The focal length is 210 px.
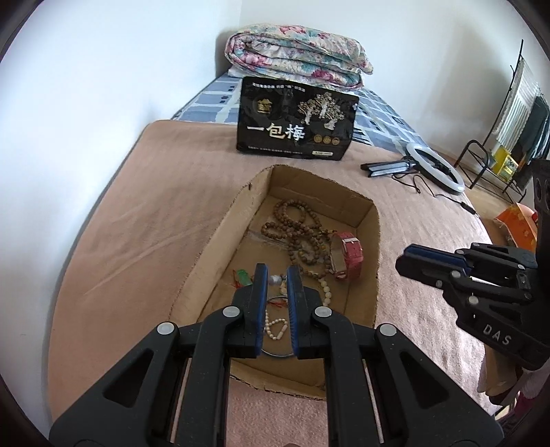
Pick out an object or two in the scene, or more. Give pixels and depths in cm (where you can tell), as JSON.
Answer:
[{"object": "green pendant", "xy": [242, 277], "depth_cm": 23.8}, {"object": "open cardboard box", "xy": [213, 254], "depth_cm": 21.0}, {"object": "folded floral quilt", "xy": [296, 58], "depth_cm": 81.0}, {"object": "clothes rack", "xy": [501, 110]}, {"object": "red-strap watch", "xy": [351, 254], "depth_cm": 21.8}, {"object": "black snack bag", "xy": [296, 127], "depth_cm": 38.1}]

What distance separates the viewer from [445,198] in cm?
45.1

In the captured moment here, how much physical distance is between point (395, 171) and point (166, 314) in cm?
53.2

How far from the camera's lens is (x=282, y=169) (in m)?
0.301

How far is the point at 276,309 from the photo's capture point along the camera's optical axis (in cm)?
21.9

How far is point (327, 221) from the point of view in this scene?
320 mm

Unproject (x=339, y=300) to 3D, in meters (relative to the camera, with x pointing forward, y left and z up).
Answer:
(0.236, -0.077, -0.102)

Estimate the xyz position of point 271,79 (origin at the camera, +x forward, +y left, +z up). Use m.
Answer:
(0.319, 0.007, 0.243)

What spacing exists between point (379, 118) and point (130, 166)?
0.923 metres

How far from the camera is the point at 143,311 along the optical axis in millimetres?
190

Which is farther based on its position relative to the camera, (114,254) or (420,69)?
(420,69)

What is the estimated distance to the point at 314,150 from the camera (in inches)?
16.34

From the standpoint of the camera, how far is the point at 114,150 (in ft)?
1.031

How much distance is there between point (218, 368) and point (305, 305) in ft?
0.152

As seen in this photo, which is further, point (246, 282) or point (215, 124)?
point (215, 124)

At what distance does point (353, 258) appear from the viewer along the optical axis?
217 millimetres

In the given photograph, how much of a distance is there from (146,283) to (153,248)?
51 millimetres

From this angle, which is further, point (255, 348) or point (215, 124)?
point (215, 124)
